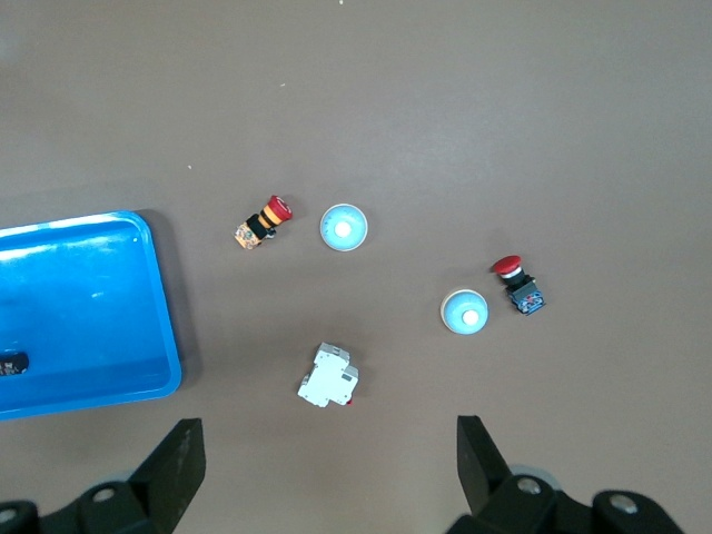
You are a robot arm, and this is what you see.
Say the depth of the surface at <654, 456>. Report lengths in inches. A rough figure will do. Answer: 25in.
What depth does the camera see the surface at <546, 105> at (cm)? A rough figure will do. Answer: 57cm.
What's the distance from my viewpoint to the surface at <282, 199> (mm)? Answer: 583mm.
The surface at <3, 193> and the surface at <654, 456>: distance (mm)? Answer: 1013mm.
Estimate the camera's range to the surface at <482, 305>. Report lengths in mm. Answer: 576mm.
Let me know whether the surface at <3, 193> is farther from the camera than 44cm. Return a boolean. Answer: True
